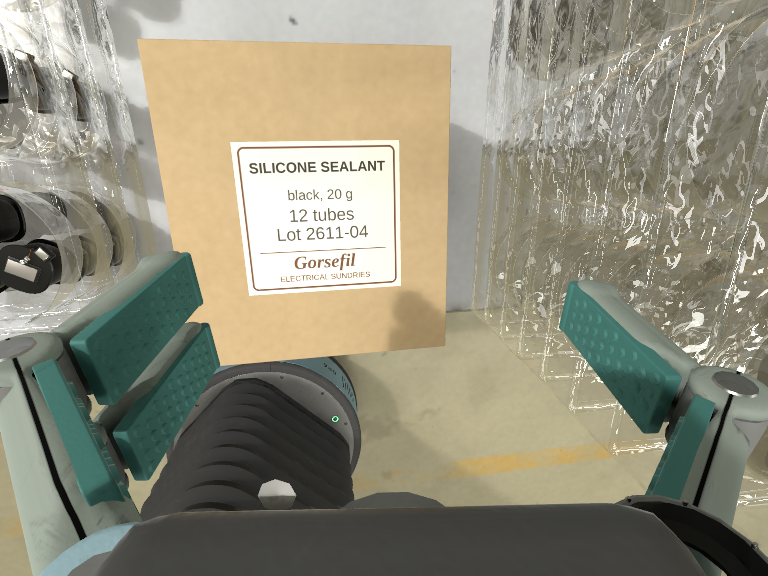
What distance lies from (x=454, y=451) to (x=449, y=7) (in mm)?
1389

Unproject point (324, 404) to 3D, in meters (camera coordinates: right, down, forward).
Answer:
(-0.156, 0.305, 1.026)

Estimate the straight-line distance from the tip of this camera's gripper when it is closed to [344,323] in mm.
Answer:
119

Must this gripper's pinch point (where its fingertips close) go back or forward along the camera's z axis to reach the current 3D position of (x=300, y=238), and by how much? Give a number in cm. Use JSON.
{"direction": "forward", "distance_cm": 9.6}

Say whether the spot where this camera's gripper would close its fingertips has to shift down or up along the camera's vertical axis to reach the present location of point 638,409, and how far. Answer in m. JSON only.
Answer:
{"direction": "down", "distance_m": 0.023}

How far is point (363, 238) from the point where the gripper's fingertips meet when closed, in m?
0.109

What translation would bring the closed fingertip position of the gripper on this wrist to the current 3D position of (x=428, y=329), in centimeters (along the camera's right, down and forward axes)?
(2.9, 2.1, 12.5)

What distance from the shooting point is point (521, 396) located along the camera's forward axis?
4.622ft

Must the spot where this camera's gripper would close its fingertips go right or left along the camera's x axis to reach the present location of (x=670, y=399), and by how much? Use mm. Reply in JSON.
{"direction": "right", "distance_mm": 65}

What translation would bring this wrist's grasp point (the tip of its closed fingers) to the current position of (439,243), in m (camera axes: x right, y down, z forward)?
(0.034, -0.034, 0.110)

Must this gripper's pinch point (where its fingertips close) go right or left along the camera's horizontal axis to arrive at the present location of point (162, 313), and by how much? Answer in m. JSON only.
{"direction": "left", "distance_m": 0.060}

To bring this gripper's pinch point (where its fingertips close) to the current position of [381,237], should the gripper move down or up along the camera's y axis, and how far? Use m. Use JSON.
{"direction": "up", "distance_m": 0.037}

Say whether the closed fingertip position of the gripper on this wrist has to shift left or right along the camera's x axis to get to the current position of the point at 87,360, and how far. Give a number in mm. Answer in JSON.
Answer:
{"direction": "left", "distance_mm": 63}

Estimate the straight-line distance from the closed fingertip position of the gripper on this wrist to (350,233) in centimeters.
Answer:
10.9

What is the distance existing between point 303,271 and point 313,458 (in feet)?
2.479

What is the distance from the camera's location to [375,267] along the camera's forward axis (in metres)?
0.240

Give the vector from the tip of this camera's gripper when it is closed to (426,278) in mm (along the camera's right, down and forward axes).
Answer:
(26, -13, 115)

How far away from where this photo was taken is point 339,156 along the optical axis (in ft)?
0.722

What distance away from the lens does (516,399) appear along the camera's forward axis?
1.409 metres

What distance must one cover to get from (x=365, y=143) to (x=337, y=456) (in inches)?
35.57
